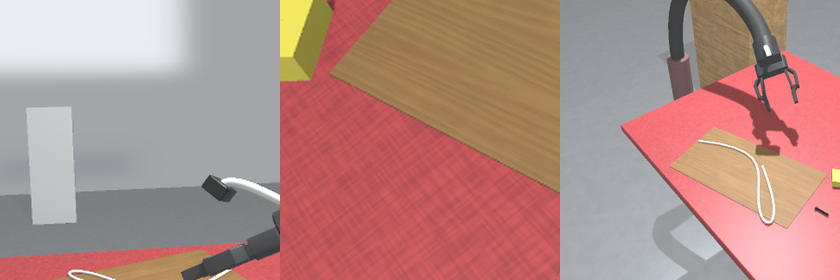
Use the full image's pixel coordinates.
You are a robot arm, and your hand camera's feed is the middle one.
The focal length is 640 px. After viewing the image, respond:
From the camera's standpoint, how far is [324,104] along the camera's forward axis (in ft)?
1.01

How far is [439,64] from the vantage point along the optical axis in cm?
29.6

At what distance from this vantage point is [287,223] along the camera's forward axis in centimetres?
27.9

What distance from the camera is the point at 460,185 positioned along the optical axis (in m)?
0.26

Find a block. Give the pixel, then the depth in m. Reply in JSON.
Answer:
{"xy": [289, 35], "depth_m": 0.313}
